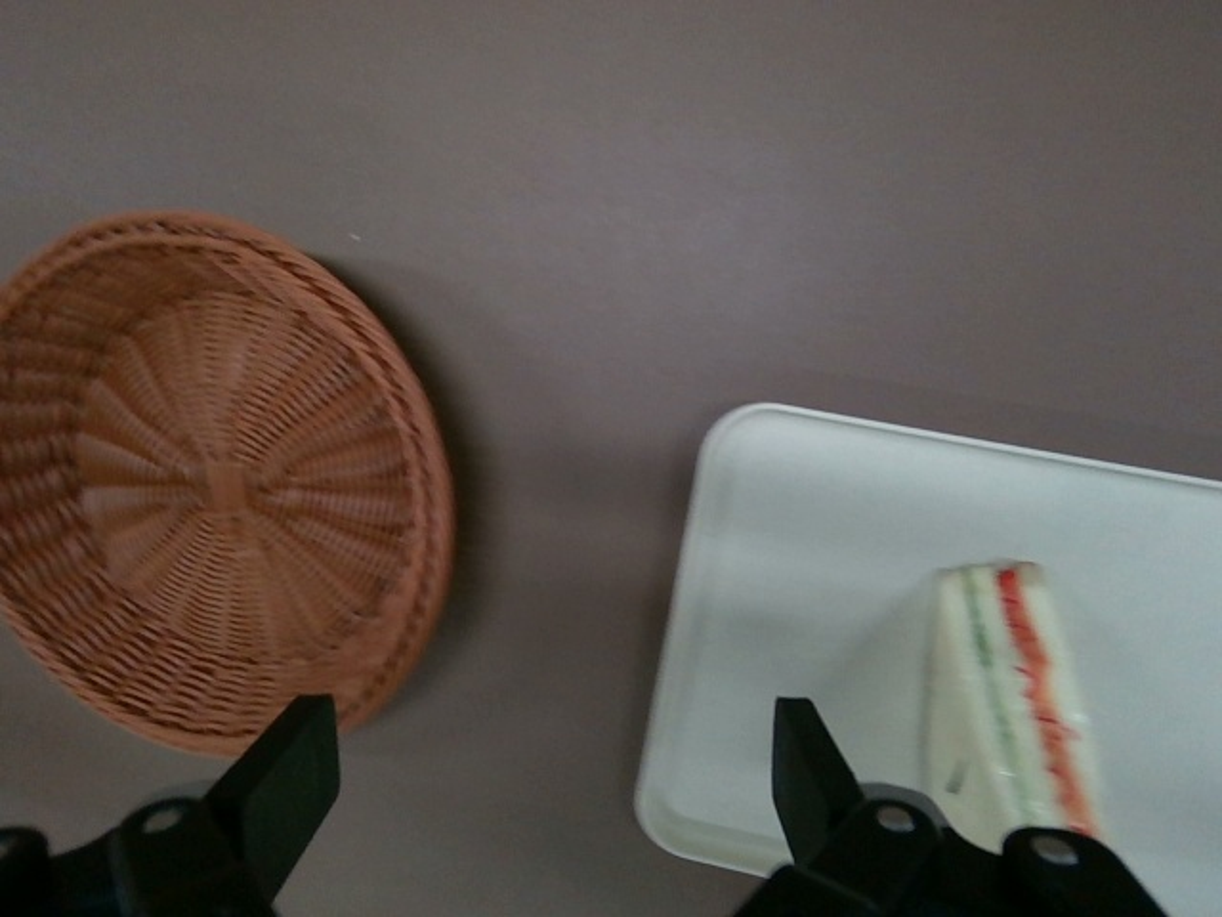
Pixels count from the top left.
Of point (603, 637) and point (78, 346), point (603, 637) is lower.
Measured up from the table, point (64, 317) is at 3.5 cm.
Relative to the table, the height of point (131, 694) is 4.2 cm.
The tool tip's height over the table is 24.5 cm.
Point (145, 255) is 4.6 cm above the table.
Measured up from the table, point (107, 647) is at 3.1 cm.
